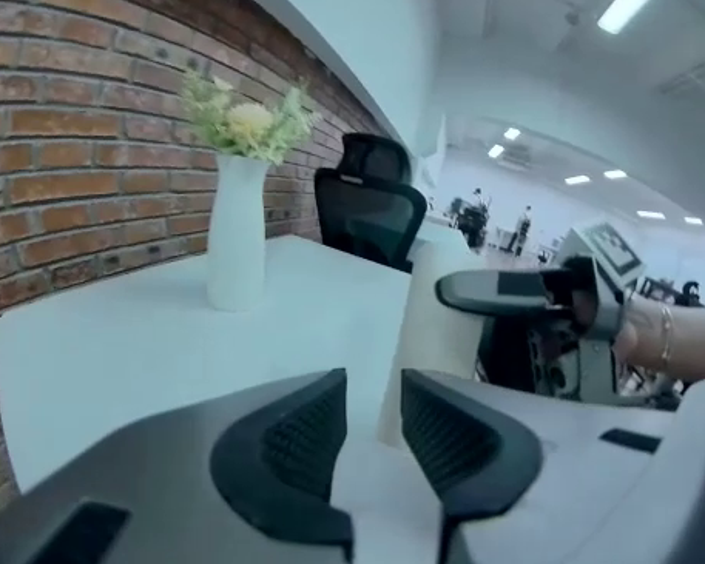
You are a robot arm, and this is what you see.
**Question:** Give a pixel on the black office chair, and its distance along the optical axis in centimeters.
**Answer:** <371, 214>, 82.1 centimeters

